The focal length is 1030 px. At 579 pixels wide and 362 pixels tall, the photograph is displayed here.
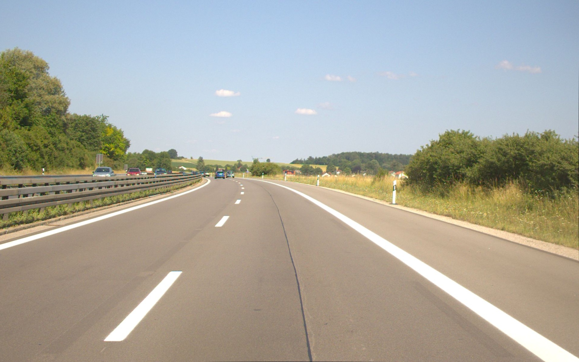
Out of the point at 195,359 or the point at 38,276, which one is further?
the point at 38,276

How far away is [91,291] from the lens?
1238cm

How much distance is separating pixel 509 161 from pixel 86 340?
3407 cm

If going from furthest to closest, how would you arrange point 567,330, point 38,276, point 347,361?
point 38,276 > point 567,330 > point 347,361

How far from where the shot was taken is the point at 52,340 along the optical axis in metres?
9.00

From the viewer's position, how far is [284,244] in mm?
20424

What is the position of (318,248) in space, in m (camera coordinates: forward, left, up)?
(19.53, -0.58, -1.33)

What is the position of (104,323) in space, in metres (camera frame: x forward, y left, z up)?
(9.98, 1.77, -1.40)

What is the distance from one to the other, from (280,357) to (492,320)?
10.0ft

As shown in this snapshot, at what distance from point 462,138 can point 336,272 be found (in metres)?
39.7

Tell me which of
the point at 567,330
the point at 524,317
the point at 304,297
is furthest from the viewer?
the point at 304,297

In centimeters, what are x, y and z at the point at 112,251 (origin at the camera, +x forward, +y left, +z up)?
(1844, 312, -131)

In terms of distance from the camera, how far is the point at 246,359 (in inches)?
322

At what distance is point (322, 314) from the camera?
1078cm

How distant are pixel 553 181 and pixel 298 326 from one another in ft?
88.9

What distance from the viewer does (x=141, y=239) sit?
21.2m

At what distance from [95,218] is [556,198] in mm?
14275

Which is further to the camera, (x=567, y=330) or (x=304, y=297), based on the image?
(x=304, y=297)

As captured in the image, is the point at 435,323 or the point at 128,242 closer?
the point at 435,323

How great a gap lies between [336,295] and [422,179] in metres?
53.5

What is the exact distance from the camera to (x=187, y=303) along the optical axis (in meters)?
11.5

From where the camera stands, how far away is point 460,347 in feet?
29.1

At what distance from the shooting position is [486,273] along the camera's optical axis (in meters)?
15.2
